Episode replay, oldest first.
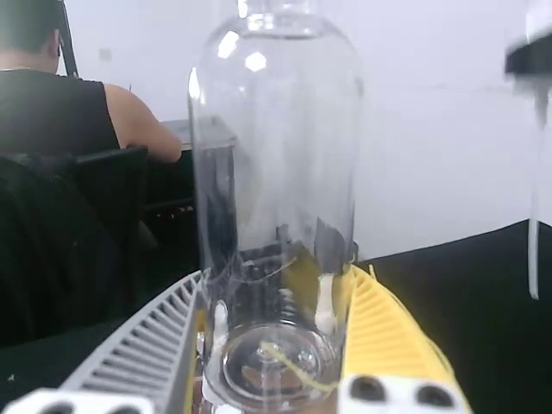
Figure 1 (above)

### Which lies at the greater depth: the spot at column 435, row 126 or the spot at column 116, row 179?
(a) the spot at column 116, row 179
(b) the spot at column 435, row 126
(b)

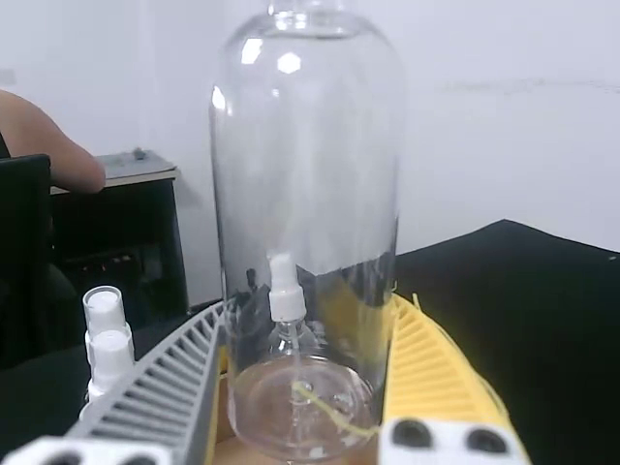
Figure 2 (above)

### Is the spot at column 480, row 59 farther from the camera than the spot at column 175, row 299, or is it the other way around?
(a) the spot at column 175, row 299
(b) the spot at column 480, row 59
(a)

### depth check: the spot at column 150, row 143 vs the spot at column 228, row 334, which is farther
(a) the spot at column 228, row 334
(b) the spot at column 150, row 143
(b)

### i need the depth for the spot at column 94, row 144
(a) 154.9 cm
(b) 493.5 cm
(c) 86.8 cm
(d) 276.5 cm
(a)

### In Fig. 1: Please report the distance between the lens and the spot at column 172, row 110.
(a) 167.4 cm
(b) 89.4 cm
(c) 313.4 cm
(a)

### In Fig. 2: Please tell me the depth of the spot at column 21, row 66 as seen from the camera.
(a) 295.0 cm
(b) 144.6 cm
(b)

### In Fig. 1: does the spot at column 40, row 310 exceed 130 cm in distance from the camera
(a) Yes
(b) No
(b)

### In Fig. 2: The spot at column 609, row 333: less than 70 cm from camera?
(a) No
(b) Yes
(b)

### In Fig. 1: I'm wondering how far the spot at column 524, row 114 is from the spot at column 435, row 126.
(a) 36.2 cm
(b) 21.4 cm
(b)

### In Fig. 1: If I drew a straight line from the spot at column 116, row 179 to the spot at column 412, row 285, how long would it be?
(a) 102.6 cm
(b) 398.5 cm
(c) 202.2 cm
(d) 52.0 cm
(d)

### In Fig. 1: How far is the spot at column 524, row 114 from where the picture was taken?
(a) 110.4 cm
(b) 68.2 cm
(b)

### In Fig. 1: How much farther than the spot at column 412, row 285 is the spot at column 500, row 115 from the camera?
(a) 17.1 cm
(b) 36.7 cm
(a)

